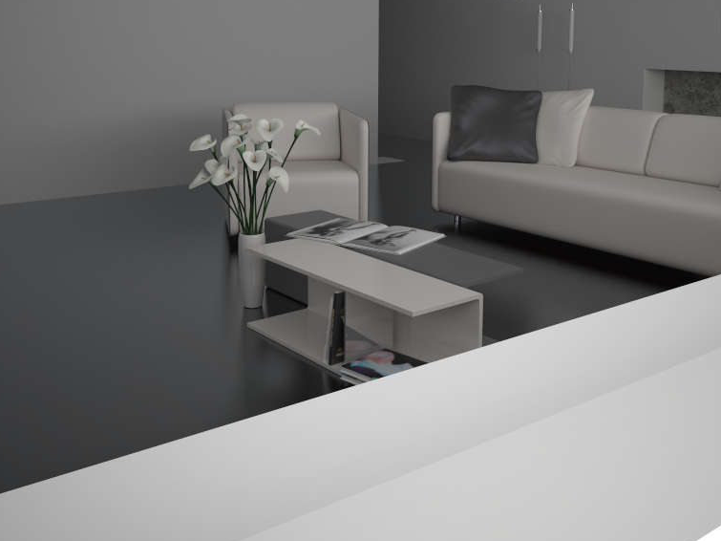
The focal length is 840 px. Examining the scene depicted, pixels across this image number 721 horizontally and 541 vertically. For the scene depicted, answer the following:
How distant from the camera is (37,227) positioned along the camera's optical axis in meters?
4.99

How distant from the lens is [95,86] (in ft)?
18.9

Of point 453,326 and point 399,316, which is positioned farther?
point 399,316

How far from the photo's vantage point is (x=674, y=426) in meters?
0.44

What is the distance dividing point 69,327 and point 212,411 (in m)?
1.01

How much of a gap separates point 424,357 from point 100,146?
3.74 meters

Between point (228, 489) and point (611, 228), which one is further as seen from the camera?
point (611, 228)

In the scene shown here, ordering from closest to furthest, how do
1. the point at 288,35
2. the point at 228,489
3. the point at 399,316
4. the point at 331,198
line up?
1. the point at 228,489
2. the point at 399,316
3. the point at 331,198
4. the point at 288,35

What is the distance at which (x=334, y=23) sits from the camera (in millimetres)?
6724

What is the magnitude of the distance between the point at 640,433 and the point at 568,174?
166 inches

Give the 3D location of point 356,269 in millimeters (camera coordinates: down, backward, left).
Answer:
(-7, -2965, 12)

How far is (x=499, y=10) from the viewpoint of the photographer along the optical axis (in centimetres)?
767

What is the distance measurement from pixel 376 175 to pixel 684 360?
240 inches

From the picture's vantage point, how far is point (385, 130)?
9.45 meters

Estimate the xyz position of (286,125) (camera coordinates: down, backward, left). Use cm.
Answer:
(-87, -502, 44)

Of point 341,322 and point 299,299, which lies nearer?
point 341,322

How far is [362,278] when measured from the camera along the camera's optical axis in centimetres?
285

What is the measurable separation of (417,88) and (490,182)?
4.43 metres

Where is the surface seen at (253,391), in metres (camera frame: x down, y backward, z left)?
(0.38, -2.77, 0.34)

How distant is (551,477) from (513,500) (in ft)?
0.09

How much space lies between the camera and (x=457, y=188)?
4901mm

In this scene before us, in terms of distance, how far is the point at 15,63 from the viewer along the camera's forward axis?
5.44 metres

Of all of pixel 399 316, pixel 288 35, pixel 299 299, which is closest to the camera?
pixel 399 316
